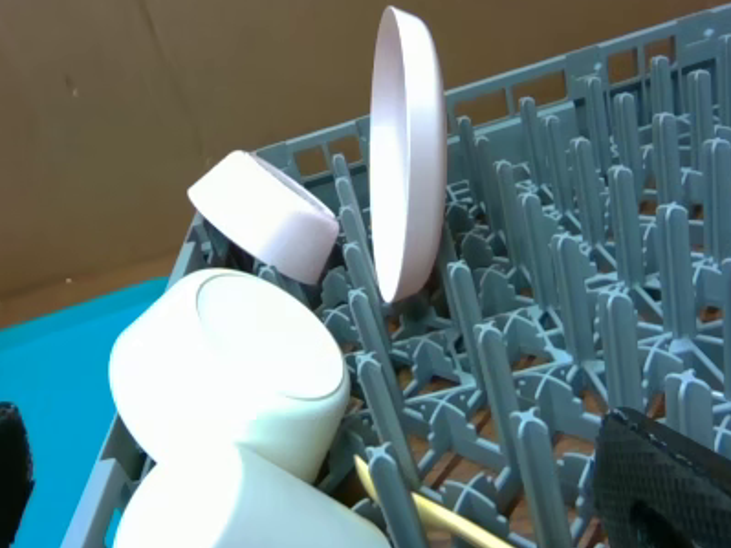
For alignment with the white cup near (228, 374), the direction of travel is left.
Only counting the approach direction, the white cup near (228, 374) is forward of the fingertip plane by 12.9 cm.
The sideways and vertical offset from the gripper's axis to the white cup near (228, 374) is 3.5 cm to the left and 9.3 cm down.
